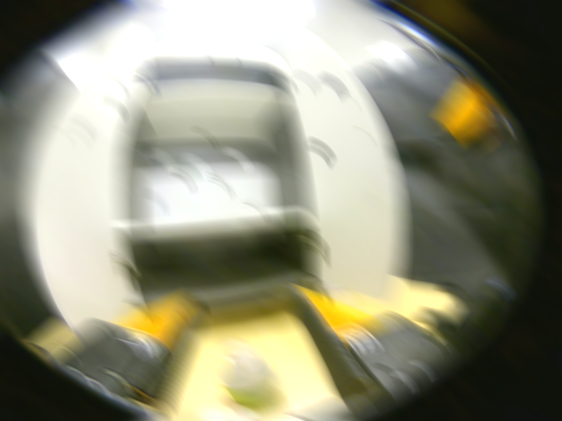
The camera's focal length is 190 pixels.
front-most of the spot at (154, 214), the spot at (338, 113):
The spot at (338, 113)
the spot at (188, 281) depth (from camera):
443 mm
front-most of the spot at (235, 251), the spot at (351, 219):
The spot at (351, 219)
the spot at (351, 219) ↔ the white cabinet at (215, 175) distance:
486 mm
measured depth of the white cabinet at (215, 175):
617 mm
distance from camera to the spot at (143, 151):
471 mm
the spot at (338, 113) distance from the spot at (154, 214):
627 mm
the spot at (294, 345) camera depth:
320 mm
